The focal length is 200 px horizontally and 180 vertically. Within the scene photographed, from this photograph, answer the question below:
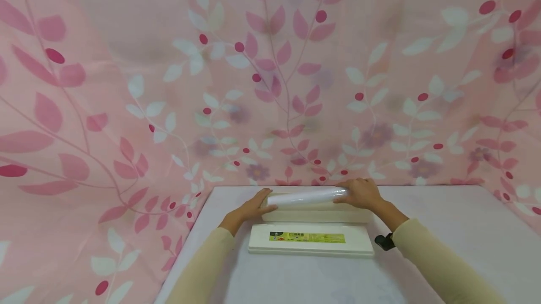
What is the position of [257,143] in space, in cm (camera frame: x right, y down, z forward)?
(-5.1, -3.5, 68.3)

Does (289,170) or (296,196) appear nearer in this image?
(296,196)

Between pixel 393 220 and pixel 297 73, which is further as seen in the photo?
pixel 297 73

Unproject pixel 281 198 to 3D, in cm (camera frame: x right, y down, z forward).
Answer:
(3.0, 16.5, 64.0)

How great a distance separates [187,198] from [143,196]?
0.21 metres

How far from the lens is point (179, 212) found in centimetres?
62.6

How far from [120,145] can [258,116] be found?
1.176ft

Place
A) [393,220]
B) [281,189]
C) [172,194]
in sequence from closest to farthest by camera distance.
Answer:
[393,220], [172,194], [281,189]

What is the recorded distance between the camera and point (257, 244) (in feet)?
1.83

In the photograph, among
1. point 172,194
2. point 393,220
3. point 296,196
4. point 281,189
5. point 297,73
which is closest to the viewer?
point 393,220

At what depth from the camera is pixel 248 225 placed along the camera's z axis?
676 millimetres

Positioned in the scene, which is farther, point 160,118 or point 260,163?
point 260,163

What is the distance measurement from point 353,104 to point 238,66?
1.098 feet

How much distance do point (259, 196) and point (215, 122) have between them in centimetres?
30.6

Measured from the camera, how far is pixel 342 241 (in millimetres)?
543

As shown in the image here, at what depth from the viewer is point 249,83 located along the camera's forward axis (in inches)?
21.48

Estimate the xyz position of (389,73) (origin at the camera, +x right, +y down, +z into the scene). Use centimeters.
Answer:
(29.6, -22.1, 49.6)

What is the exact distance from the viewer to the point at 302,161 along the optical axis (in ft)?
2.33

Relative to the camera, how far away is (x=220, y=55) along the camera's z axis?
1.652 ft

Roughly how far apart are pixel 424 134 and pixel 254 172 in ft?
1.89

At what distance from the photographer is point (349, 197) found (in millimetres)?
534

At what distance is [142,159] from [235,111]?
29.1 cm

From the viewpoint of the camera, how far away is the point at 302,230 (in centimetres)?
58.3
